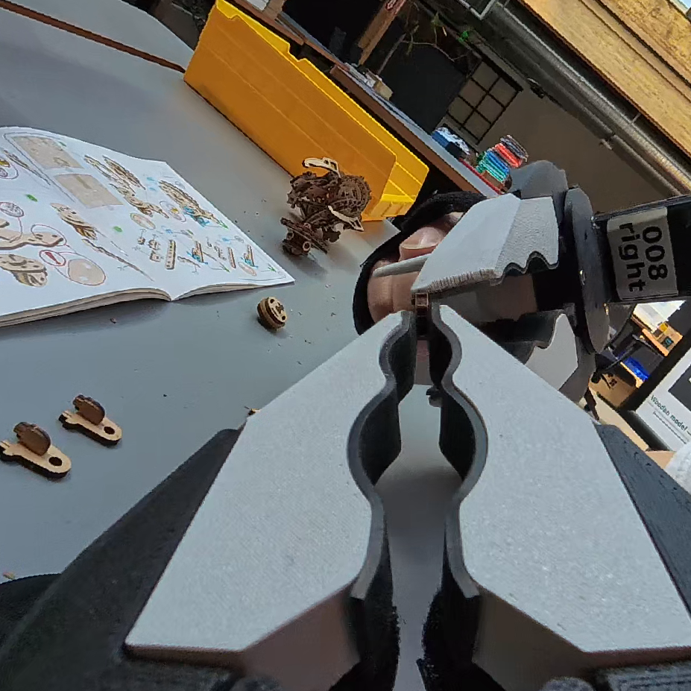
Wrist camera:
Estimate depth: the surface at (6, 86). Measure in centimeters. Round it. It's about 43 cm away.
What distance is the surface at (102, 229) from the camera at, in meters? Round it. I'd estimate 0.35 m.
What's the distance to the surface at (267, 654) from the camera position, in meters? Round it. It's about 0.07 m away.
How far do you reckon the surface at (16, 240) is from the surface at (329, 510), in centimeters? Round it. Straight line: 25 cm.
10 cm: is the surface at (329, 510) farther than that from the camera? no
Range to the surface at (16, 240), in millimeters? Approximately 285 mm.
